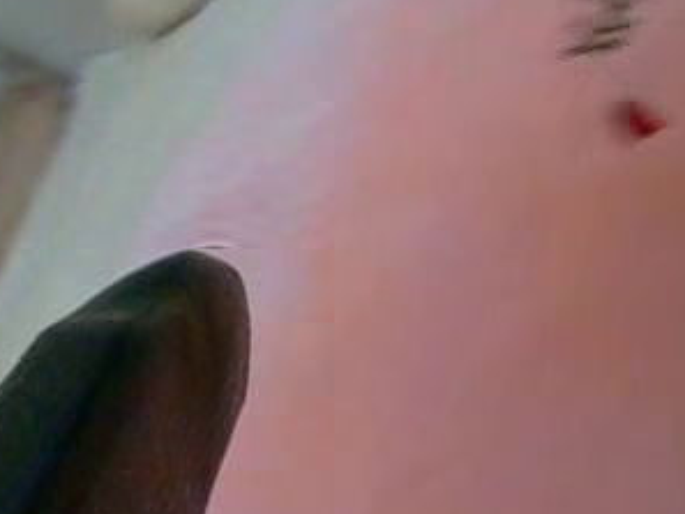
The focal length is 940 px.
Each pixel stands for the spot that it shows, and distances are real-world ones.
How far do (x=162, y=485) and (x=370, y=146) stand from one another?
0.475 feet

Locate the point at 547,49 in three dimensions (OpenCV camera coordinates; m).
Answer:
(0.046, -0.047, 0.206)

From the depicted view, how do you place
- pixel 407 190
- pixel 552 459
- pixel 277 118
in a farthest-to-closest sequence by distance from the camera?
pixel 277 118, pixel 407 190, pixel 552 459

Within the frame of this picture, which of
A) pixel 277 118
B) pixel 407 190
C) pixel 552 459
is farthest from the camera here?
pixel 277 118

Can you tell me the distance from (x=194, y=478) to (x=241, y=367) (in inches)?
0.79

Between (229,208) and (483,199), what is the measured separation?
87 mm

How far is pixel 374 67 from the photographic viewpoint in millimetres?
238

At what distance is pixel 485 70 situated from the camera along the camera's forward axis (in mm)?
213

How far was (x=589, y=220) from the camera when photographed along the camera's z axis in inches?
7.15

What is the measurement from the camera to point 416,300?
0.187 meters

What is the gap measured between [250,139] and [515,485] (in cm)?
14.1

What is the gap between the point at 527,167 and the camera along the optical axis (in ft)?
0.629

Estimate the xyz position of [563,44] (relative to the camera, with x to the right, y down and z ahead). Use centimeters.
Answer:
(4.9, -4.8, 20.5)

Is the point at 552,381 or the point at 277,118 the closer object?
the point at 552,381

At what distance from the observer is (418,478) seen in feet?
0.556

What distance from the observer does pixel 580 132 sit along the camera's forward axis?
191mm

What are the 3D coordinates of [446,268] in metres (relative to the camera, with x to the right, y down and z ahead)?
(0.021, 0.002, 0.188)

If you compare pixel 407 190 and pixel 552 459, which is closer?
pixel 552 459

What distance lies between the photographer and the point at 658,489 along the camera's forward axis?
159mm

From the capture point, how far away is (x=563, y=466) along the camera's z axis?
6.39 inches
